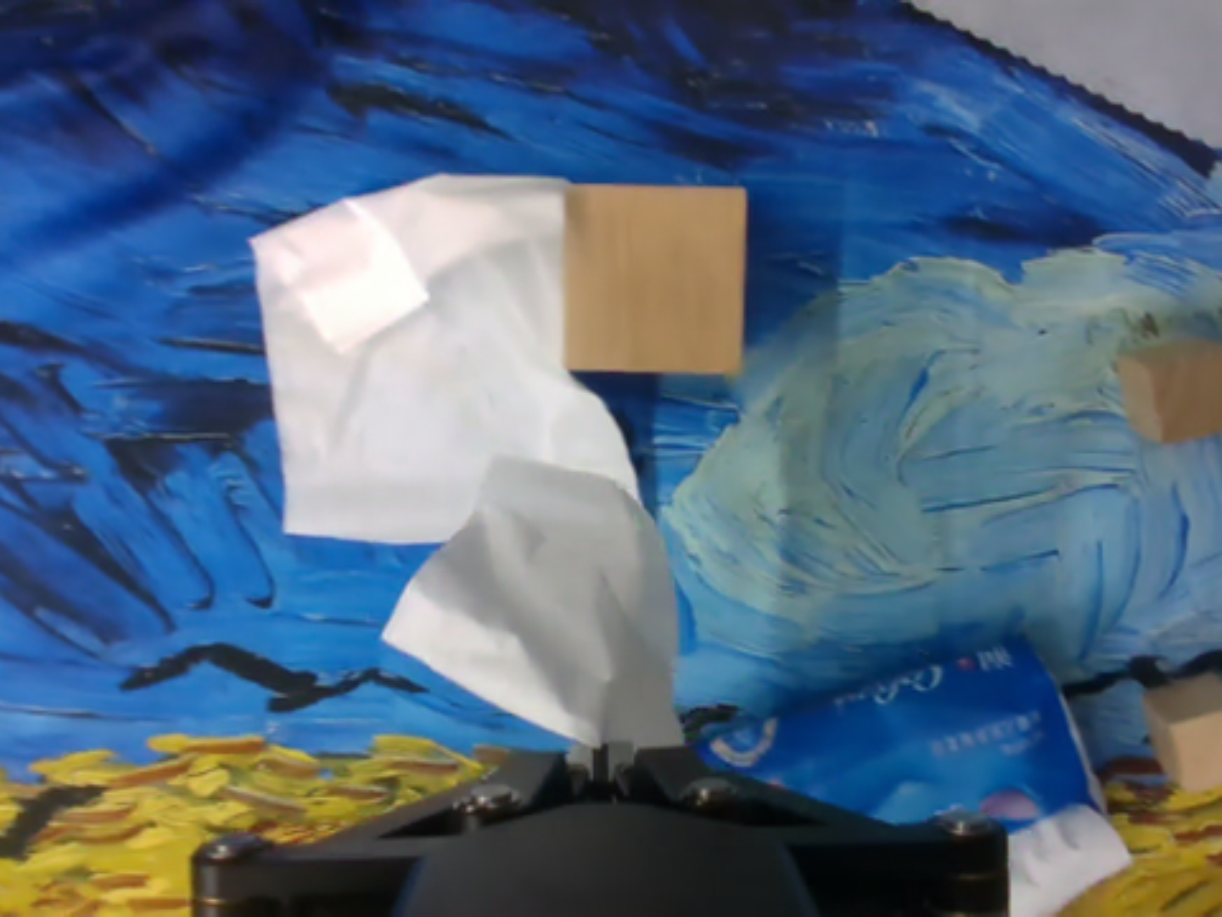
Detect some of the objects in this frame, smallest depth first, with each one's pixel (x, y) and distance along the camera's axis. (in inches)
1. wooden block: [653, 273]; 14.6 in
2. blue tissue pack: [991, 732]; 16.2 in

